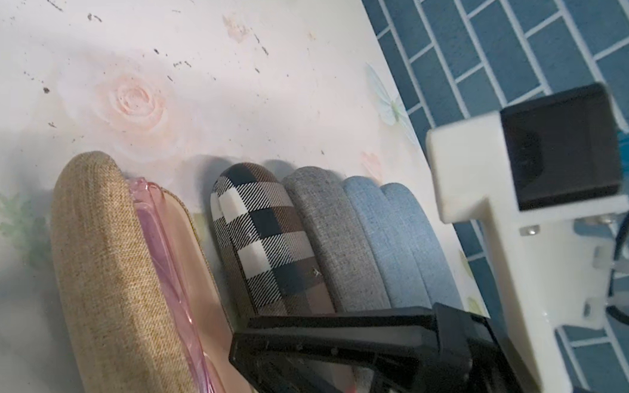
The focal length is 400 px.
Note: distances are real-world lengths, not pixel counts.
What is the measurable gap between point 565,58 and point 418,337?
0.522m

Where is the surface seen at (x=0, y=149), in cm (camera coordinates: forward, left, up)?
(16.2, 14.6, 2.2)

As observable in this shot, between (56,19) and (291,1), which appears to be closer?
(56,19)

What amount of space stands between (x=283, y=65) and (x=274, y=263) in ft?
0.761

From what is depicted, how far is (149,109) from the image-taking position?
0.246 metres

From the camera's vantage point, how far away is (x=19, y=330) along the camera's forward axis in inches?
5.50

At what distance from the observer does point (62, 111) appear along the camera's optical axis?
19.6 cm

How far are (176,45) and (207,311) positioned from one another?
19.4 centimetres

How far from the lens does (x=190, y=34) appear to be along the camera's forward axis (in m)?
0.308

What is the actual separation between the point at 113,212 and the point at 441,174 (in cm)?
11.0

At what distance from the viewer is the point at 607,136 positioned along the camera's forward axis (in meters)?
0.142

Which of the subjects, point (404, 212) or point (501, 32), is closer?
point (404, 212)

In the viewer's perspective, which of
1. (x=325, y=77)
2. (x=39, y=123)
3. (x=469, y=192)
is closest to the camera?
(x=469, y=192)

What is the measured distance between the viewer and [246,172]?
0.244 m

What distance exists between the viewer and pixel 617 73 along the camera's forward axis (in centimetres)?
55.4

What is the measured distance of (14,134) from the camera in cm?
17.0

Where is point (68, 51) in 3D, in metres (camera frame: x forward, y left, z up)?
(0.214, 0.142, 0.080)
